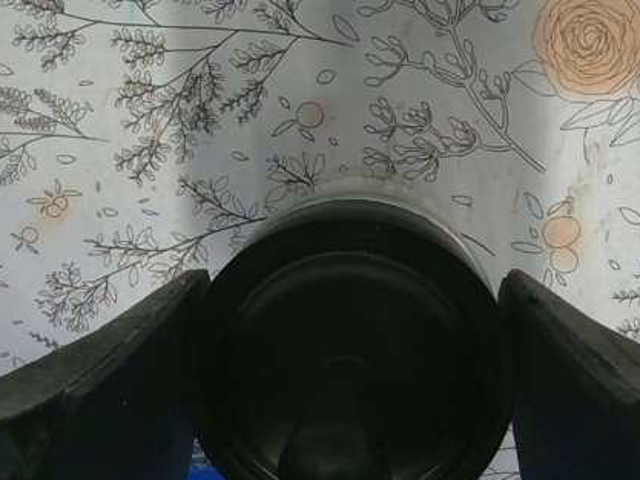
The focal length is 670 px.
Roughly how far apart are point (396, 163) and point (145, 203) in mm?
88

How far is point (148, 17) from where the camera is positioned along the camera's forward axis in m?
0.22

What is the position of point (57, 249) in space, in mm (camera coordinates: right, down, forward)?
(-92, 3, 239)

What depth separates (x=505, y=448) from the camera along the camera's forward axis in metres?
0.24

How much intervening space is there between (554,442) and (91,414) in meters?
0.07

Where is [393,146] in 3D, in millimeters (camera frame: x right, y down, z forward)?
(25, -32, 222)

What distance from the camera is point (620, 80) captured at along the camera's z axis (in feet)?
0.69

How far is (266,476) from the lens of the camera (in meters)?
0.12

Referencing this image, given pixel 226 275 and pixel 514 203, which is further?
pixel 514 203

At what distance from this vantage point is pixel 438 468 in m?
0.12

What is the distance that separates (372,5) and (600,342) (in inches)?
5.96

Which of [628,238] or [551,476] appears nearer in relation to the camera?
[551,476]

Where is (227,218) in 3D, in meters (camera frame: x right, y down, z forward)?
(-0.031, -0.008, 0.231)

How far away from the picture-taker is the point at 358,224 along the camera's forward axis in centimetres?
12.0

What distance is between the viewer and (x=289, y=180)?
0.23 metres

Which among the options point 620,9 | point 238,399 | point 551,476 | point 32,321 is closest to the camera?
point 551,476

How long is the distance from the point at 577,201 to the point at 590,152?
0.02 meters

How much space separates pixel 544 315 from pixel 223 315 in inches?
2.22

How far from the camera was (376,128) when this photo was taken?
0.22 m

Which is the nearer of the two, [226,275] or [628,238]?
[226,275]

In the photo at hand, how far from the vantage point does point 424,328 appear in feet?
0.39

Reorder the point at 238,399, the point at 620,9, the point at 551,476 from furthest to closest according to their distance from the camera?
the point at 620,9 → the point at 238,399 → the point at 551,476
